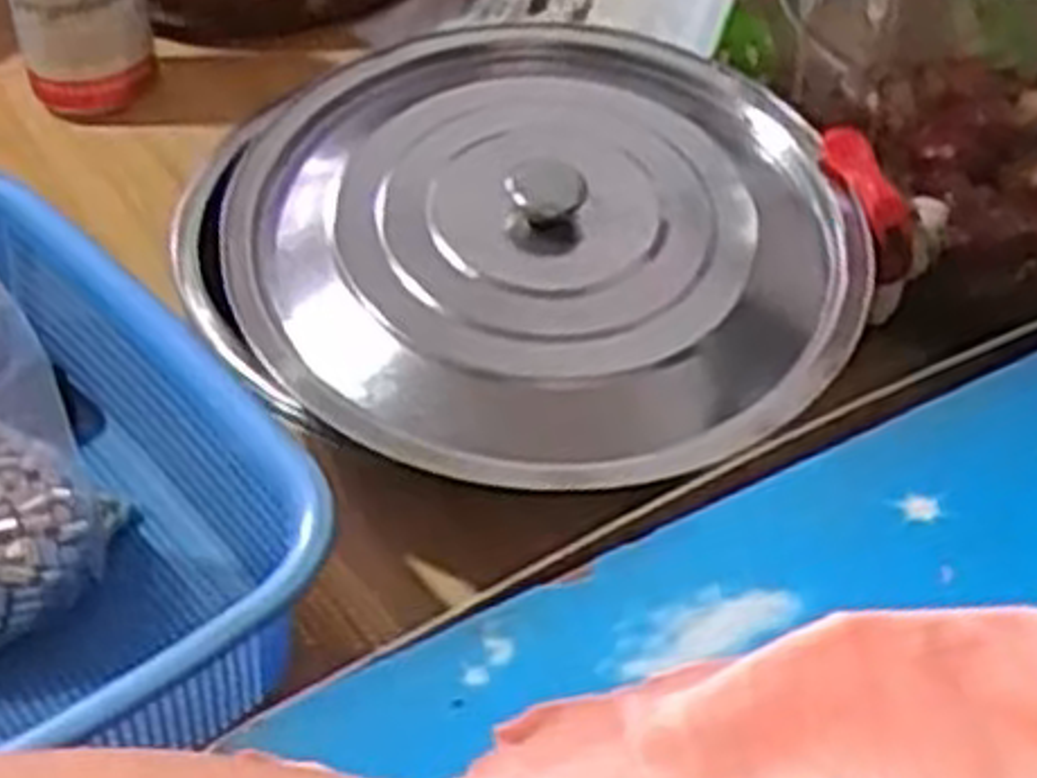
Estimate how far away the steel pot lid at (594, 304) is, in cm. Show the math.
Edge pixels: (217, 255), (874, 255)
Actual size ~ 23.3 cm
Size in the image = 874 - 217 = 657 px
Focal length ~ 1520 px
Depth = focal length * actual size / size in the image = 1520 * 23.3 / 657 = 53.9 cm
